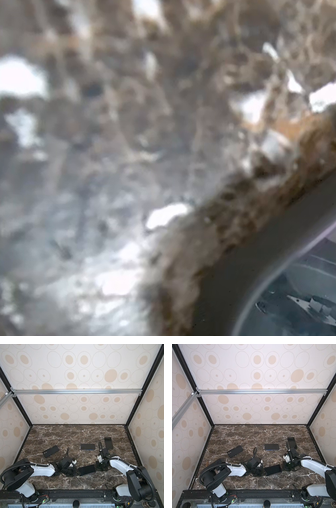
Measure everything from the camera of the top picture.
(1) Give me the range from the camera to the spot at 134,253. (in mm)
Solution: Its depth is about 66 millimeters.
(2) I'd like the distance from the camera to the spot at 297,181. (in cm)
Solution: Roughly 8.1 centimeters from the viewpoint.
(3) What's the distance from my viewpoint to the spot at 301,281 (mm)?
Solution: 77 millimeters from the camera.
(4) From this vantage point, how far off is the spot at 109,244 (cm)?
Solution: The spot at 109,244 sits about 6.4 centimeters away.
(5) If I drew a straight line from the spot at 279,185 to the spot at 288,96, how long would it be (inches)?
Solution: I'd say 0.6 inches.
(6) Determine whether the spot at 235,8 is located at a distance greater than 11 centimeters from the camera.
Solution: no
